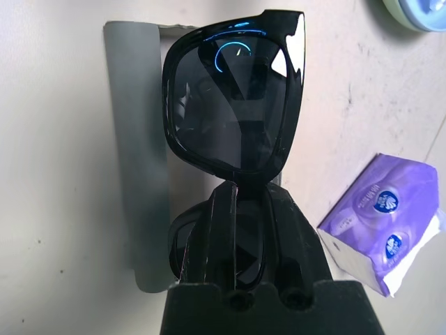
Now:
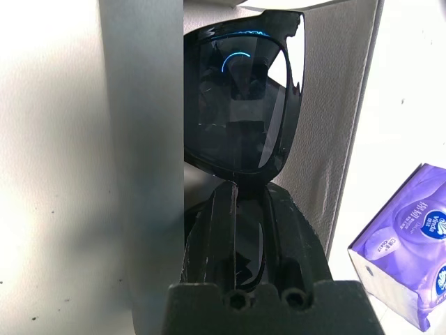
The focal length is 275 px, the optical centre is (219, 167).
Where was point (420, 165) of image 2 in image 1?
[376, 154]
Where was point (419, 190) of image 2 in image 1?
[374, 175]
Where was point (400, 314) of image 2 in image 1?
[366, 283]
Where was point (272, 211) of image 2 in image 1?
on the gripper
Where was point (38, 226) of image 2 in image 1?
[64, 200]
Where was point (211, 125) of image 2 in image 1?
moved
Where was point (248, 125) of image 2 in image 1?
moved
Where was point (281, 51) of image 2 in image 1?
moved
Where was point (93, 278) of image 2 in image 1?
[103, 242]
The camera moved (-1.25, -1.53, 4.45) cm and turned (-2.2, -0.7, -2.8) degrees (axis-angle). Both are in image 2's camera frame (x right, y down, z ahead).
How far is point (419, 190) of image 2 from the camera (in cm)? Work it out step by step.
Match in image 1: (374, 175)
Lens distortion: small
With the camera's turn undone = (374, 175) rotated by (2.2, 0.7, 2.8) degrees = (378, 172)
Shift in x = 378 - 419 = -41 px
Pixels from centre = 378 - 219 = 159 px
Depth = (focal length × move right - pixels from centre × move ahead) / shift = (275 × (-1.25) - 159 × 4.45) / (-41) = (-343.75 - 707.55) / (-41) = -1051.3 / (-41) = 25.6 cm
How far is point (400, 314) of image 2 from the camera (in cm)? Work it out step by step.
Match in image 1: (366, 283)
Lens distortion: small
With the camera's turn undone = (366, 283) rotated by (2.2, 0.7, 2.8) degrees = (362, 278)
Shift in x = 362 - 400 = -38 px
Pixels from centre = 362 - 219 = 143 px
Depth = (focal length × move right - pixels from centre × move ahead) / shift = (275 × (-1.25) - 143 × 4.45) / (-38) = (-343.75 - 636.35) / (-38) = -980.1 / (-38) = 25.8 cm
